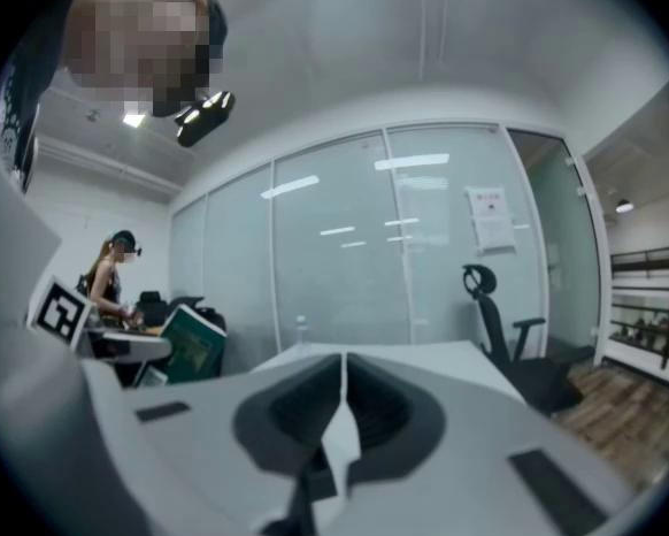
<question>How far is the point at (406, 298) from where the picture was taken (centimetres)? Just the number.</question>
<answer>110</answer>
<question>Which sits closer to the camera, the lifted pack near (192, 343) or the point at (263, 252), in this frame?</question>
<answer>lifted pack near (192, 343)</answer>
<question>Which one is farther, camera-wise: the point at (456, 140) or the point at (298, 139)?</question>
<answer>point at (298, 139)</answer>
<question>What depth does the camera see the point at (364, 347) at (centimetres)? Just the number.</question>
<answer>88</answer>
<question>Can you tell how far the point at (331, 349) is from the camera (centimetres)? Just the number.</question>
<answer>91</answer>
